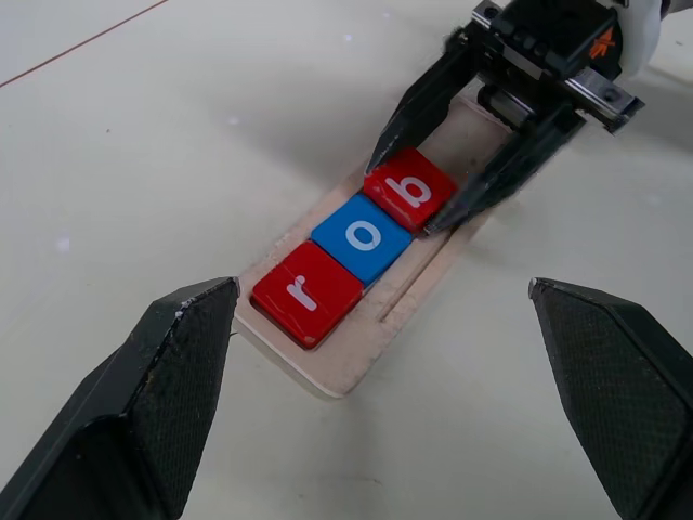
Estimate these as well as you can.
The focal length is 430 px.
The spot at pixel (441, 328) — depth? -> 16 centimeters.
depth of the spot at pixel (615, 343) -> 7 centimeters.
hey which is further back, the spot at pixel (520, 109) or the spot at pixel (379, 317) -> The spot at pixel (520, 109).
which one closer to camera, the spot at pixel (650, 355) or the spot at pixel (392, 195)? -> The spot at pixel (650, 355).
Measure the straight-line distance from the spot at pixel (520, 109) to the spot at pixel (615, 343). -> 15 centimeters.
